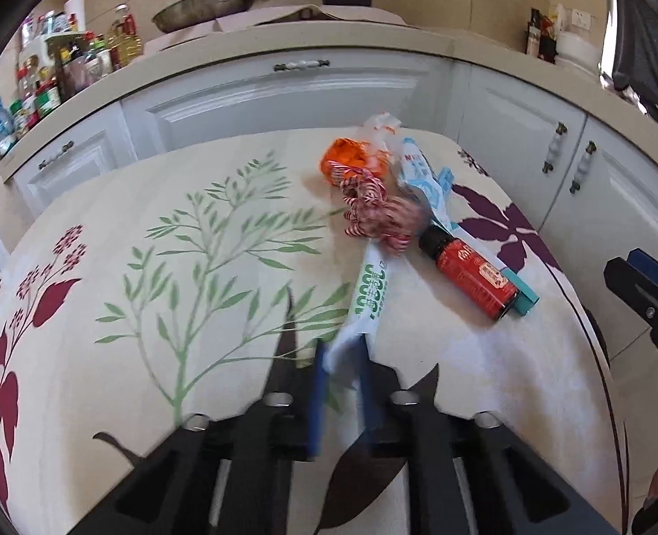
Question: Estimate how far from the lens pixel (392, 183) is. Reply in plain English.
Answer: Looking through the camera, pixel (392, 183) is about 19.1 cm away.

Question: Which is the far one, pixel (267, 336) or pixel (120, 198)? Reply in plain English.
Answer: Depth comparison of pixel (267, 336) and pixel (120, 198): the farther is pixel (120, 198).

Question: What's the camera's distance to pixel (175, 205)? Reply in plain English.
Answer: The camera sees pixel (175, 205) at a depth of 22.7 cm.

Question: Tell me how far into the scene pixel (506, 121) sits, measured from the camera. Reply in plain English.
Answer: Looking through the camera, pixel (506, 121) is about 46.1 cm away.

